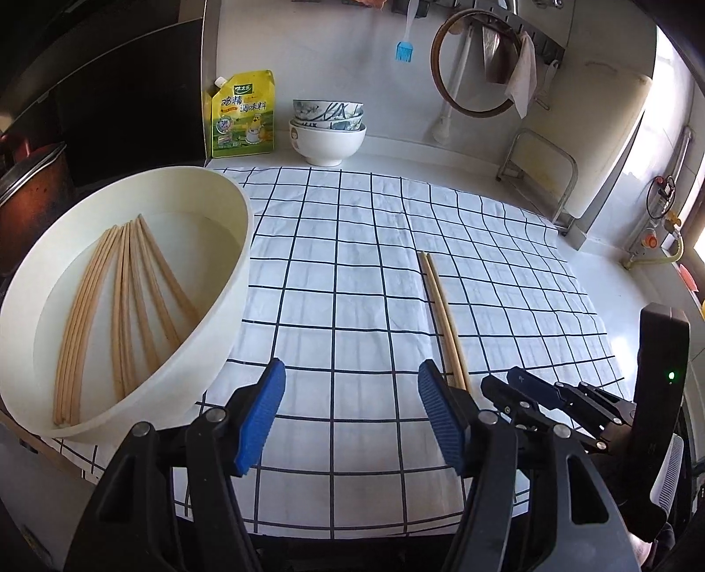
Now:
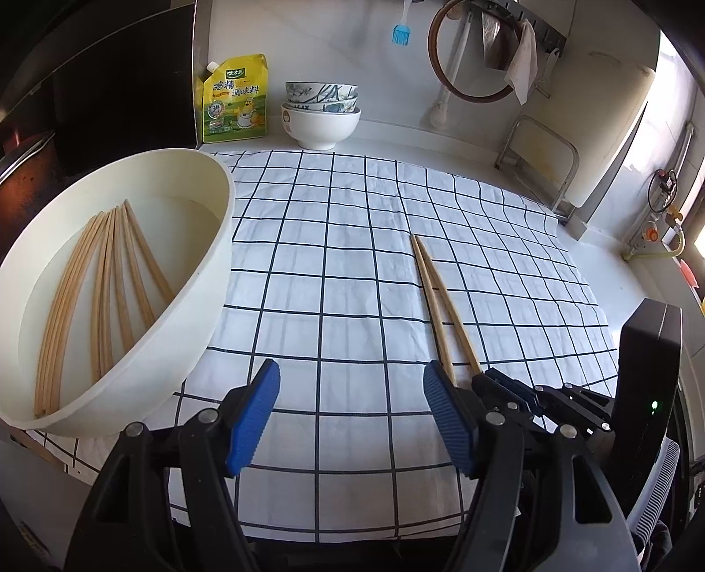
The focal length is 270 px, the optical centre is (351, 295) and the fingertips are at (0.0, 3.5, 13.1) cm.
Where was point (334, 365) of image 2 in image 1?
[346, 376]
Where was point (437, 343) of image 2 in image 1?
[442, 354]
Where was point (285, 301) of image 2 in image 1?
[299, 316]
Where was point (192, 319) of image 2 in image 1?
[218, 334]
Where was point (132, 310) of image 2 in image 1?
[153, 323]
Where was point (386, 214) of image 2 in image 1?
[392, 230]
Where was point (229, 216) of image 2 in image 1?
[249, 238]
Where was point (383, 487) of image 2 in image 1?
[392, 487]
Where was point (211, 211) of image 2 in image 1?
[226, 228]
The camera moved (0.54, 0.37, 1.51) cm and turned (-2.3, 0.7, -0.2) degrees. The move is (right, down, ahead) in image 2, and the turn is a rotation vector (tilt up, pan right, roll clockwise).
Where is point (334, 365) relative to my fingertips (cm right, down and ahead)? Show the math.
Match in image 1: (346, 376)
Lens distortion: small
Corrected for the turn = (346, 376) rotated by (2.3, -0.7, 0.2) degrees = (343, 364)
Parallax in x = 343 - 334 = 9 px, too small to triangulate
Depth ≈ 18.2 cm
Right of the camera ≈ -1.2 cm
Down from the camera ≈ 4.9 cm
Offset = (right, down, depth) - fingertips = (-1.2, 4.9, 18.2) - (0.0, 3.5, 13.1) = (-1.2, 1.4, 5.1) cm
Between the fingers? no
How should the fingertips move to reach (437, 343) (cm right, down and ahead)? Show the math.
Match in image 1: (442, 354)
Lens distortion: small
Corrected for the turn = (442, 354) rotated by (2.3, -0.7, 0.2) degrees = (437, 343)
Parallax in x = 437 - 437 = 0 px, too small to triangulate
Depth ≈ 20.7 cm
Right of the camera ≈ 6.9 cm
Down from the camera ≈ 3.9 cm
Offset = (right, down, depth) - fingertips = (6.9, 3.9, 20.7) - (0.0, 3.5, 13.1) = (6.9, 0.4, 7.6) cm
Between the fingers? no
